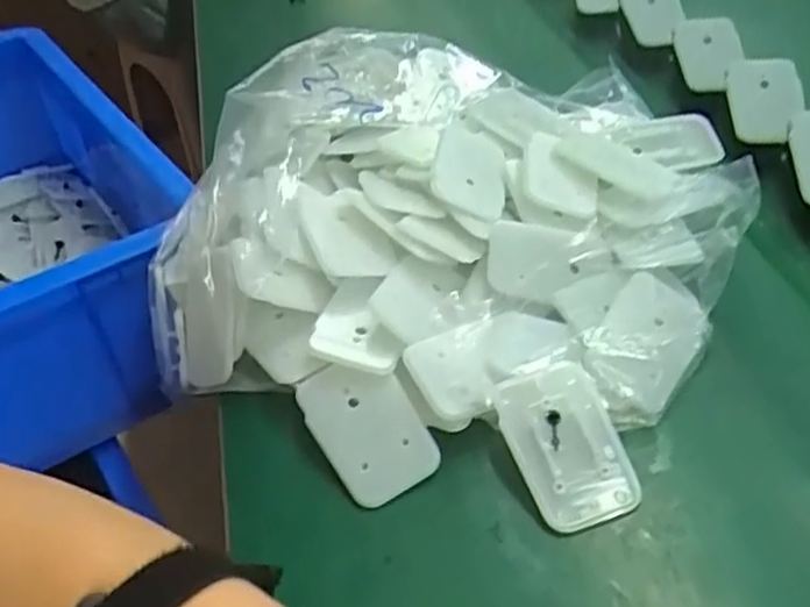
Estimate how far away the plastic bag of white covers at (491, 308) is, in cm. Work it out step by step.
Edges: (205, 171), (690, 373)
Actual size ≈ 28.6 cm
Apparent size = √((690 - 205)² + (373 - 171)²) = 525 px
Focal length ≈ 780 px
Distance from the camera = focal length × actual size / apparent size = 780 × 28.6 / 525 = 42.5 cm
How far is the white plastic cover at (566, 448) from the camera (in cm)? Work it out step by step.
Edges: (531, 372), (600, 523)
Actual size ≈ 6.9 cm
Apparent size = √((600 - 531)² + (523 - 372)²) = 166 px
Distance from the camera = focal length × actual size / apparent size = 780 × 6.9 / 166 = 32.4 cm
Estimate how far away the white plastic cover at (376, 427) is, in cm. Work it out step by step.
Edges: (329, 365), (406, 491)
Actual size ≈ 6.5 cm
Apparent size = √((406 - 329)² + (491 - 365)²) = 148 px
Distance from the camera = focal length × actual size / apparent size = 780 × 6.5 / 148 = 34.3 cm
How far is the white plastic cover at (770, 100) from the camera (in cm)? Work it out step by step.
Edges: (765, 58), (765, 144)
Actual size ≈ 5.2 cm
Apparent size = 144 - 58 = 86 px
Distance from the camera = focal length × actual size / apparent size = 780 × 5.2 / 86 = 47.2 cm
